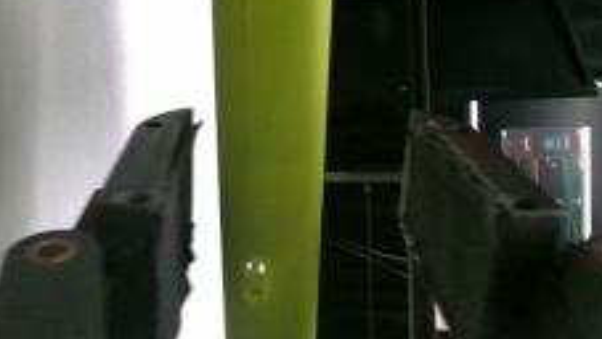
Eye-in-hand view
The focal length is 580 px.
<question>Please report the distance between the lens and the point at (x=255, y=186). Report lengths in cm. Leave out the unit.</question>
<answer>9.0</answer>
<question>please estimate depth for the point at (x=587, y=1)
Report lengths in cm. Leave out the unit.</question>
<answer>195.8</answer>
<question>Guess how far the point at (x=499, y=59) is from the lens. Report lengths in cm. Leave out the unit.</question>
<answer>145.2</answer>
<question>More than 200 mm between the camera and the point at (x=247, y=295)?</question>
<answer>no</answer>
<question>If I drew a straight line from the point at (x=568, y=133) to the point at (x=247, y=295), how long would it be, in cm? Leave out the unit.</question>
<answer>153.6</answer>
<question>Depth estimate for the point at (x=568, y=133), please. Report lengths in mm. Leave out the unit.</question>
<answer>1480</answer>
